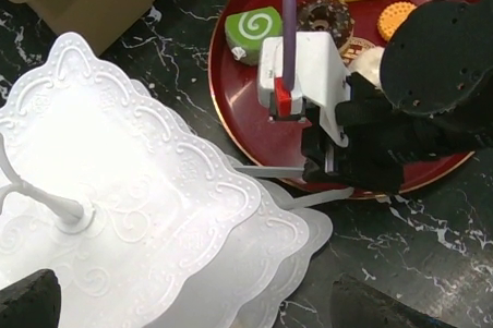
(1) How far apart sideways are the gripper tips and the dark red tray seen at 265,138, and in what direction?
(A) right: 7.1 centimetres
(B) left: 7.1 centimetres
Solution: A
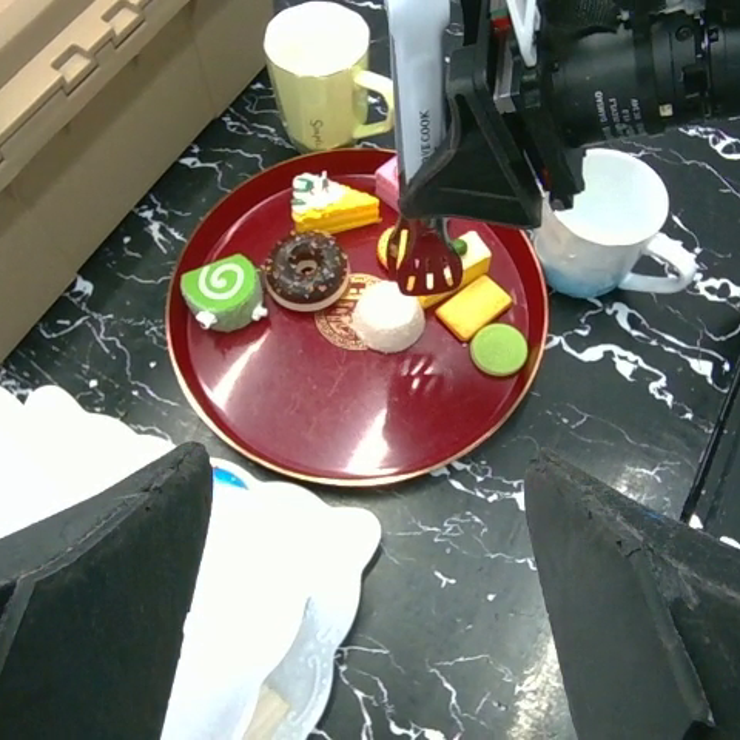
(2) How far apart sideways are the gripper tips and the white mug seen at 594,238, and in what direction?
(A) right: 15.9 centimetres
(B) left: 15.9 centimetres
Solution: A
